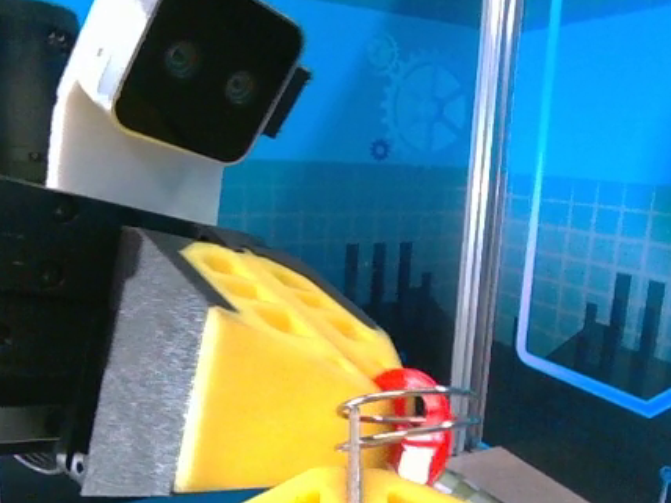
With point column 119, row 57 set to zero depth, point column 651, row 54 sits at 0.54 m.
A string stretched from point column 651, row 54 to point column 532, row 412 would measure 0.48 m.
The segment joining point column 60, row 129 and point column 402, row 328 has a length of 0.76 m.
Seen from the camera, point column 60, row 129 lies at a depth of 0.15 m.
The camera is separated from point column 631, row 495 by 0.70 m.
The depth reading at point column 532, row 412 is 0.84 m.
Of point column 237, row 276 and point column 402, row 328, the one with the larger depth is point column 402, row 328.
